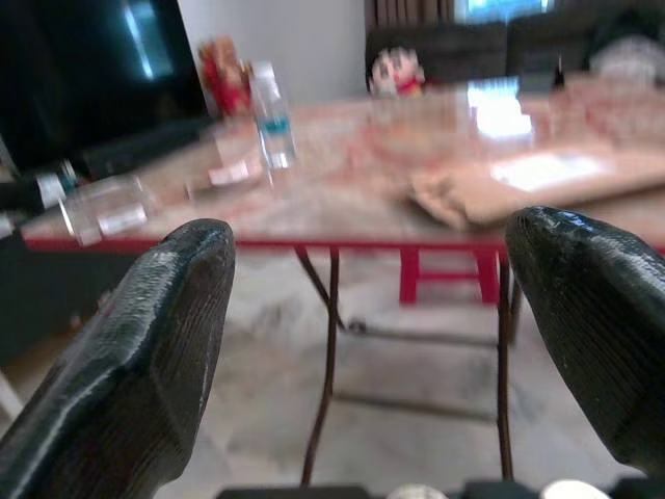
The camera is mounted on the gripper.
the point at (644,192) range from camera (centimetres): 36.9
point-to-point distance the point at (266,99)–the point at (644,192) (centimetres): 48.0
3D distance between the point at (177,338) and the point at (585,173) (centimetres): 44.8
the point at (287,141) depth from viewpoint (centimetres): 65.6
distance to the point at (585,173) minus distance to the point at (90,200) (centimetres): -18.7
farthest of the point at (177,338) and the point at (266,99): point at (266,99)
